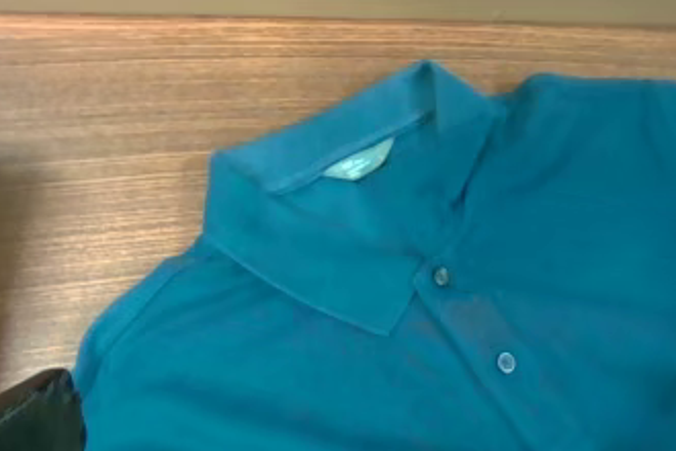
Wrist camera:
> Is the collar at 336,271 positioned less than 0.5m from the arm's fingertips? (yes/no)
yes
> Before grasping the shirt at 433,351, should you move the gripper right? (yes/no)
yes
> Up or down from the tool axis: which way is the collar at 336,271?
down
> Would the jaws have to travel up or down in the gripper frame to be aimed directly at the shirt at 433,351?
down
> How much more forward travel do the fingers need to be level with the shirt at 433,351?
22cm
